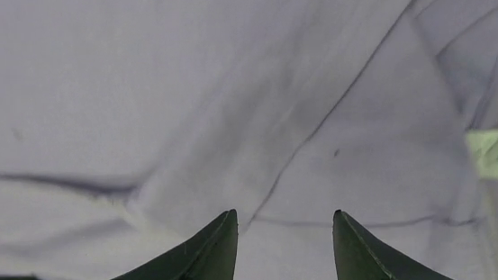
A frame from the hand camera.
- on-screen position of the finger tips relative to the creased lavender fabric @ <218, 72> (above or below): Below
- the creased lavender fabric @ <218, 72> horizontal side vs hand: Left
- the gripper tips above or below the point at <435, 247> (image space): Above
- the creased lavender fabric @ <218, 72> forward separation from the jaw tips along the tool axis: 8.7 centimeters
